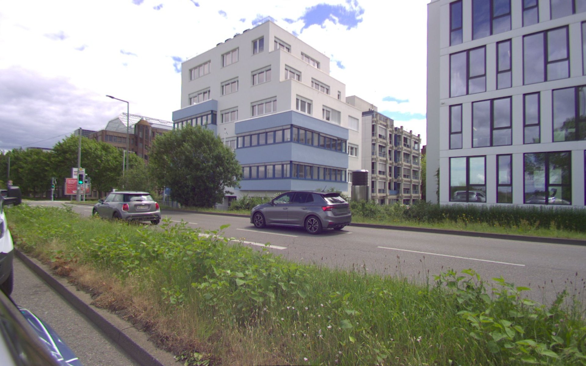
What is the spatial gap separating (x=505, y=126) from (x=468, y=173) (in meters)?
3.41

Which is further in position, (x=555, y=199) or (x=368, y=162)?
(x=368, y=162)

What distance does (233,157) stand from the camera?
72.5ft

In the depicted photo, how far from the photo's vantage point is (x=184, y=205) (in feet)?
73.1

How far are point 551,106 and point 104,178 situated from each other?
7554 cm

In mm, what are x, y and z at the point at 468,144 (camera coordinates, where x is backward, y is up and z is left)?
(-20101, 2415, -11877)

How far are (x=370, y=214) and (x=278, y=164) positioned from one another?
73.5ft

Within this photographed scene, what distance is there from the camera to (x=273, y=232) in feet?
34.8

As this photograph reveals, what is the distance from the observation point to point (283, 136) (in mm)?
31776

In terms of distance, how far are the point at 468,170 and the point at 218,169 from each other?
57.5 feet

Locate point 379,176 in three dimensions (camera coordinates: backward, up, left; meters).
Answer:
(-59.15, 0.97, -17.70)

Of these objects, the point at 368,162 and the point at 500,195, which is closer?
the point at 500,195

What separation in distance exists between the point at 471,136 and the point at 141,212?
65.3ft

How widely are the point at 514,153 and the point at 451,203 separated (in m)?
4.64

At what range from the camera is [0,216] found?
400 centimetres

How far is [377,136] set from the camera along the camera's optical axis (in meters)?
58.4

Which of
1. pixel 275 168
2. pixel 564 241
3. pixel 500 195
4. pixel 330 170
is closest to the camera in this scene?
pixel 564 241

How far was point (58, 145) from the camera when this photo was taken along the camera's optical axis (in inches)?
2776

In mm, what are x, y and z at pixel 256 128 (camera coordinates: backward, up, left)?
(-34187, 5794, 3567)

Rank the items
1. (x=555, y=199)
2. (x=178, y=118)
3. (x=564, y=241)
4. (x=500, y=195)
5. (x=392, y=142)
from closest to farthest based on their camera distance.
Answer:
(x=564, y=241), (x=555, y=199), (x=500, y=195), (x=178, y=118), (x=392, y=142)

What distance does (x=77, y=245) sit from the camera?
6003 millimetres

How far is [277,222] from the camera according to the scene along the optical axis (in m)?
10.9

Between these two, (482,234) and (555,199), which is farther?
(555,199)
